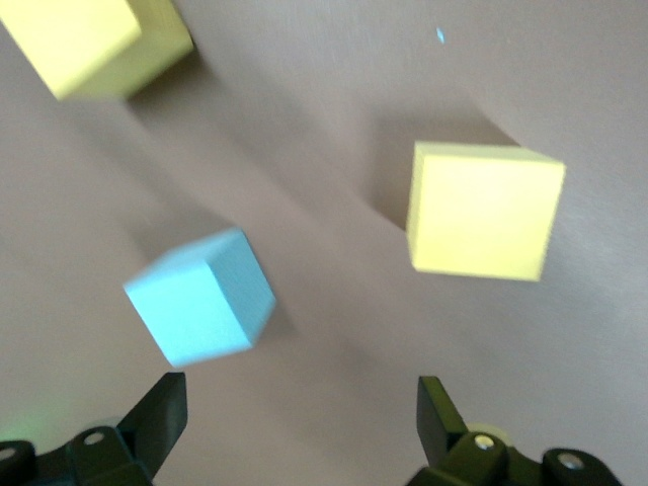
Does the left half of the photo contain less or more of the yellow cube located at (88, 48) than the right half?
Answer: more
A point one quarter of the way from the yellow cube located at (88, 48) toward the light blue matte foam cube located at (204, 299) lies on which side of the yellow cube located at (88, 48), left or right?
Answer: right
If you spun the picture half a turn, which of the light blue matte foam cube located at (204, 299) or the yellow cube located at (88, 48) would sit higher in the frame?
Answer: the light blue matte foam cube
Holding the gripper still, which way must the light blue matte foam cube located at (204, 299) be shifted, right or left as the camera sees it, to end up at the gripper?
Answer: right
